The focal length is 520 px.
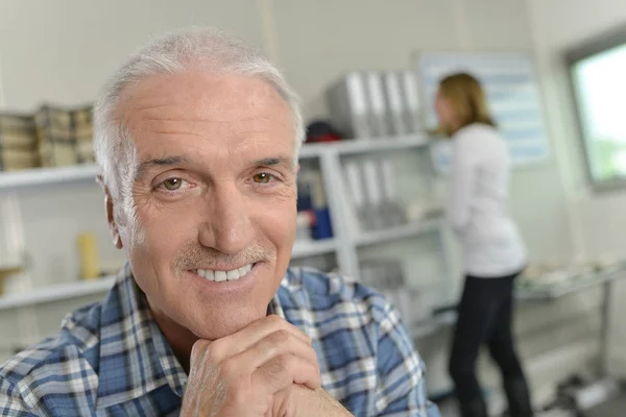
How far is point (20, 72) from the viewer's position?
2.44m

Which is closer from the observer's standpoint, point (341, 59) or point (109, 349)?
point (109, 349)

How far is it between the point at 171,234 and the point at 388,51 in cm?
288

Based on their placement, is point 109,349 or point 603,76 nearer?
point 109,349

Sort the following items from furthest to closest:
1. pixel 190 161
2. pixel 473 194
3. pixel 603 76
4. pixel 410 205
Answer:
pixel 603 76 → pixel 410 205 → pixel 473 194 → pixel 190 161

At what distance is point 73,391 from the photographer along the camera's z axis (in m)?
0.80

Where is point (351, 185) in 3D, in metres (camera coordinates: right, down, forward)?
(0.20, -0.13, 2.77)

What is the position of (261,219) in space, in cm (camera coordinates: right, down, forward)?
(-8, 2, 79)

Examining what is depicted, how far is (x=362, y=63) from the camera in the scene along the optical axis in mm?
3277

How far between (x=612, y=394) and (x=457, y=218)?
63.0 inches

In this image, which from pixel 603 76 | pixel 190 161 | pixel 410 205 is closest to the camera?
pixel 190 161

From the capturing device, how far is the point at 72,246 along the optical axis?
247 centimetres

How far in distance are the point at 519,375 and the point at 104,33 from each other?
2.69 m

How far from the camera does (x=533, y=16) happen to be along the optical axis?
3.88 m

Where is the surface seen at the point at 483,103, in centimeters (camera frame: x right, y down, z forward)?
(82, -51, 250)

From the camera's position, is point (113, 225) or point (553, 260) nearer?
point (113, 225)

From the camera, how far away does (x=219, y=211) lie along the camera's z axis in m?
0.74

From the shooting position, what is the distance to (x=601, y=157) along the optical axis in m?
3.65

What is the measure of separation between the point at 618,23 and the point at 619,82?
376 millimetres

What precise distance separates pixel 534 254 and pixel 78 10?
326 cm

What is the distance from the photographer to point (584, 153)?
12.4 ft

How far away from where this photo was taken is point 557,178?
3854 mm

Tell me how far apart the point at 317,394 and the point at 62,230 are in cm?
208
